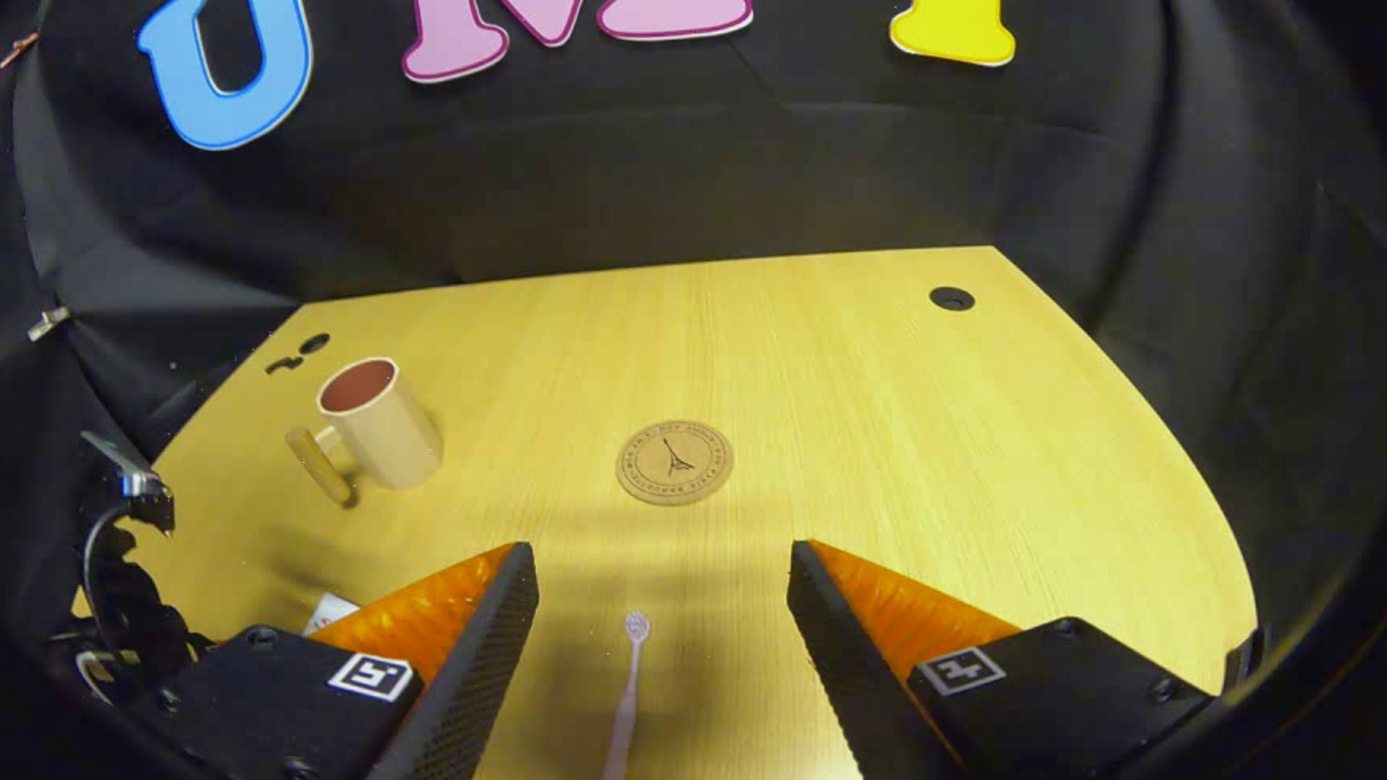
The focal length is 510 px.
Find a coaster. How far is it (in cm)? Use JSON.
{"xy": [677, 454], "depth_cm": 36.5}
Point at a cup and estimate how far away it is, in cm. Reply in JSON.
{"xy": [381, 425], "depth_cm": 32.5}
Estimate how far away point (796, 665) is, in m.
0.208
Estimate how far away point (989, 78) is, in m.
0.398
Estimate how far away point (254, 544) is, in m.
0.300
